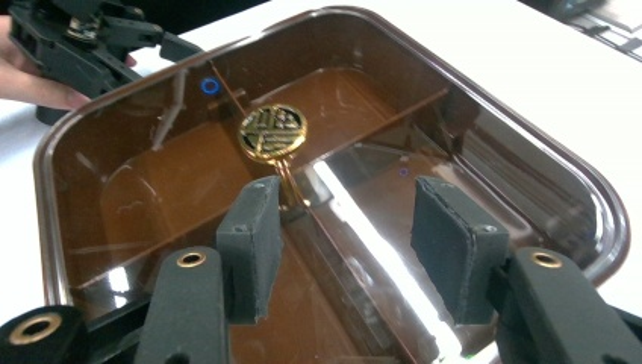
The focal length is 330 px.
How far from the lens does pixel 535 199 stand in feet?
0.63

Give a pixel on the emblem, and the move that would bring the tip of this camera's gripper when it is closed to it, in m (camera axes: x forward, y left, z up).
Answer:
(273,132), offset (0.040, 0.030, 0.031)

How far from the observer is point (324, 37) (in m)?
0.28

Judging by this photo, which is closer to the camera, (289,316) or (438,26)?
(289,316)

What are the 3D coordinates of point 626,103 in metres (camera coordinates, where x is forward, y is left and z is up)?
(0.264, -0.248, 0.064)

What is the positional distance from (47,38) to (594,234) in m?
0.34

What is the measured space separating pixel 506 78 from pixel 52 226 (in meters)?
0.36

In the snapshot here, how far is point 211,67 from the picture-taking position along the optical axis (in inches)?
9.62

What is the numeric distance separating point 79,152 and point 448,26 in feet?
1.17

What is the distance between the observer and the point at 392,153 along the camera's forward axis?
231mm

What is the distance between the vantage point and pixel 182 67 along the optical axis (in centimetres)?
23.5

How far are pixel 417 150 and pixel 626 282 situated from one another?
0.14m

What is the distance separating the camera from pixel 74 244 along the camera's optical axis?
18.0cm

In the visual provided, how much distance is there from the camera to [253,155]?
0.15 m

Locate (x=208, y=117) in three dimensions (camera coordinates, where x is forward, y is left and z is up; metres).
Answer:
(0.275, 0.093, 0.055)

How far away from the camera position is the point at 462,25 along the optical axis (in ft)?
1.14

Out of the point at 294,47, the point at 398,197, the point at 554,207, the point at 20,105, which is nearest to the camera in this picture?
the point at 554,207

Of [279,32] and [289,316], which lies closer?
[289,316]
